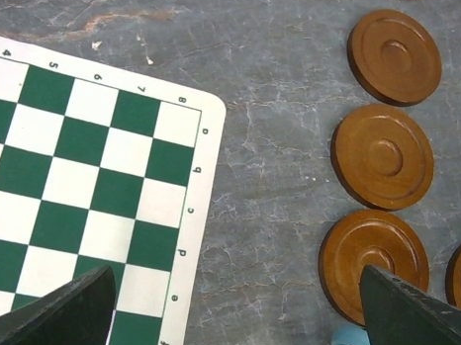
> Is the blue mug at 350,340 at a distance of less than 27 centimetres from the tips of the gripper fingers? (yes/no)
yes
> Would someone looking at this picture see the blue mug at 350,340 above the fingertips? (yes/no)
no
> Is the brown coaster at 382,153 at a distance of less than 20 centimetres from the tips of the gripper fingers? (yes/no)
no
